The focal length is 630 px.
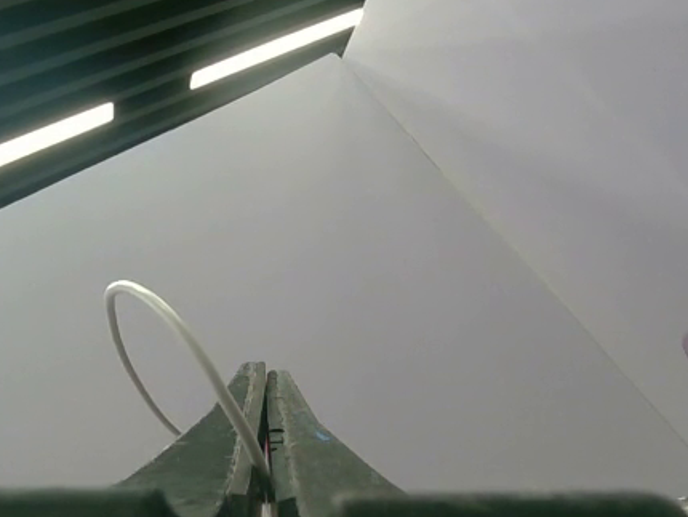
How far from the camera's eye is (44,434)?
0.62 meters

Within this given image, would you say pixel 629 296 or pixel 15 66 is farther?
pixel 15 66

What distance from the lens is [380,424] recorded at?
0.75 m

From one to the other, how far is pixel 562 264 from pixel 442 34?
35.3 centimetres

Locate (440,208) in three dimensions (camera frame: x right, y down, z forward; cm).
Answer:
(14.0, -7.1, 95.4)

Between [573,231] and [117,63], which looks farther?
[117,63]

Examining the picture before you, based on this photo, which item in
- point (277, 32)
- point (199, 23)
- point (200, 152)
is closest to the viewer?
point (200, 152)

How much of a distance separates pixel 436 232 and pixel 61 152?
2.44 m

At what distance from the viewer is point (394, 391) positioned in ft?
2.55

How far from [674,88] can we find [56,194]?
71.4cm

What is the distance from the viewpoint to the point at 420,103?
958 mm

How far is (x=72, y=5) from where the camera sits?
92.00 inches

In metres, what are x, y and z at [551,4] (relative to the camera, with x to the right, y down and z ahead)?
(0.232, -0.287, 0.758)

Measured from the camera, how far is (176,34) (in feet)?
9.49

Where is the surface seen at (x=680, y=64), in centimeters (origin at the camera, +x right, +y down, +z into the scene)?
(34.0, -19.5, 69.1)

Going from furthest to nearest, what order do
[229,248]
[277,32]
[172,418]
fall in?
[277,32] > [229,248] > [172,418]

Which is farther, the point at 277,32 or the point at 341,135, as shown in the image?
the point at 277,32

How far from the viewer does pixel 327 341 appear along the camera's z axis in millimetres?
783

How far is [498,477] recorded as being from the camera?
2.509 ft

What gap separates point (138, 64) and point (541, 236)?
2.39 m

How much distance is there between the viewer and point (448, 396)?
800 mm

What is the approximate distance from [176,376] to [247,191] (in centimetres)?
28.3

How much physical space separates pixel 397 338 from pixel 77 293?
15.80 inches
